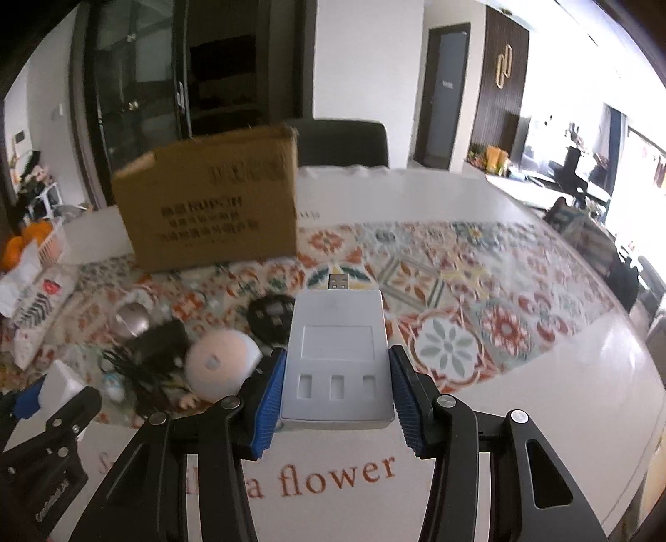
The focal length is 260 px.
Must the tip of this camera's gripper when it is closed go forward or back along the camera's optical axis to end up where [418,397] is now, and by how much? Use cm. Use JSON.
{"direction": "back", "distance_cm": 5.3}

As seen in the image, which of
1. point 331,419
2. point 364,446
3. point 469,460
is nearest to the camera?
point 469,460

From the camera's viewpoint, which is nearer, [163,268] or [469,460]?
[469,460]

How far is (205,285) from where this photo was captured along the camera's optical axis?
0.289 meters

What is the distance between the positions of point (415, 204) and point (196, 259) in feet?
1.320

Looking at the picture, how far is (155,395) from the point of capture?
0.570 ft

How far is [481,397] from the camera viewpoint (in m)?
0.198

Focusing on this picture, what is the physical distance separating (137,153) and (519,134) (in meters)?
3.581

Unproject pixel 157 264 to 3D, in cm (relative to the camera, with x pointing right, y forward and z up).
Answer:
(-23.8, 28.0, 3.1)

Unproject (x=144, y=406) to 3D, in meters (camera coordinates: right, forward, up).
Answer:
(-0.175, 0.165, -0.108)

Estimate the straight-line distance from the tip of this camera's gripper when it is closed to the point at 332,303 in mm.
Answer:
28

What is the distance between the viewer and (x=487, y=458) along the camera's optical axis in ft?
0.508

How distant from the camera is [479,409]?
7.46 inches

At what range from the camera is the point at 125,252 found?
1.111 feet

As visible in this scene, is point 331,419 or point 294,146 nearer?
point 331,419

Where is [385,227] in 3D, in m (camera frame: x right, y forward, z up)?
(0.078, 0.400, 0.096)

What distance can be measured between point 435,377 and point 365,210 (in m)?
0.315

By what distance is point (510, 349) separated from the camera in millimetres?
236

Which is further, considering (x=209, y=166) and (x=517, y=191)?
(x=517, y=191)

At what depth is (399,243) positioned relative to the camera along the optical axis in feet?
1.205

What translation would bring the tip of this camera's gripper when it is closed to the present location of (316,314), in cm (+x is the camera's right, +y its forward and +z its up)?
(-1.1, -0.3, 2.3)

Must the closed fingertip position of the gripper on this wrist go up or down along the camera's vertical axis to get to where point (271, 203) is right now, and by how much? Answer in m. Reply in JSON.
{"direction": "up", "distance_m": 0.128}

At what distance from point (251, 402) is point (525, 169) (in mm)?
3533

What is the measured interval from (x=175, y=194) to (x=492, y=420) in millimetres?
311

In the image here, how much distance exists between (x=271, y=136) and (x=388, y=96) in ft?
4.023

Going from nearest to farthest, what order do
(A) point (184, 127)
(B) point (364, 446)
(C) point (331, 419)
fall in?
1. (C) point (331, 419)
2. (B) point (364, 446)
3. (A) point (184, 127)

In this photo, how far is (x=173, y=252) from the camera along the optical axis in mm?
275
